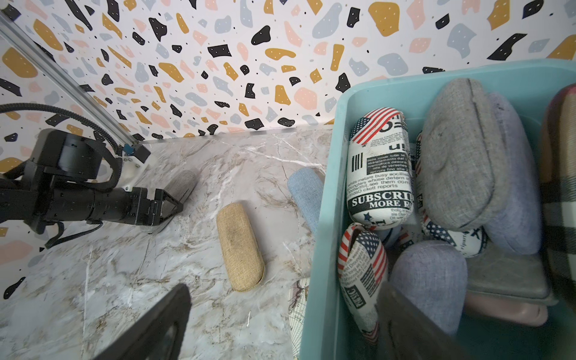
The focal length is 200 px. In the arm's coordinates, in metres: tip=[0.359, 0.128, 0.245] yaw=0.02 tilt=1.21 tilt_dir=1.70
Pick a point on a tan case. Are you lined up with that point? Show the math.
Tan case: at (240, 246)
Where the gripper would land if lowered straight down: (306, 316)
Error right in the picture ≈ -0.132 m
Error up in the picture ≈ 0.122 m
Picture right, in the arm's axes = (cos(yaw), sin(yaw)) = (cos(0.02), sin(0.02)) = (1.000, 0.020)
Picture up, in the arm's axes = (-sin(yaw), cos(yaw)) = (-0.020, 1.000)
Move = error right · picture right + error up · picture up = -0.132 · (1.000, 0.020) + 0.122 · (-0.020, 1.000) = (-0.134, 0.119) m
Goal = tip + move = (0.359, 0.128) + (-0.134, 0.119) = (0.225, 0.247) m
Distance to move = √((-0.134)² + 0.119²) = 0.179 m
Lined up (within 0.02 m)? 0.179 ≥ 0.02, so no
